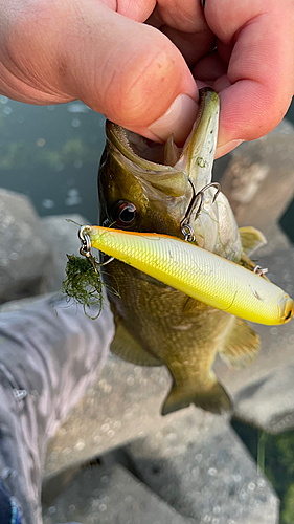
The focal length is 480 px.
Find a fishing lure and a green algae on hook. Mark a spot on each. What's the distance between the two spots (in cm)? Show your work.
Fishing lure: pixel (195, 274), depth ~ 17.8 cm
Green algae on hook: pixel (84, 283), depth ~ 19.5 cm
Offset in the image plane ~ 4.3 cm
Depth offset = 19.5 - 17.8 = 1.7 cm
Total distance = sqrt(offset in the image plane**2 + depth offset**2) = sqrt(4.3**2 + 1.7**2) = 4.6 cm
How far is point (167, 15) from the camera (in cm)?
25.2
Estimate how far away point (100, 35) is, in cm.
16.9
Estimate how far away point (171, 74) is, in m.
0.175
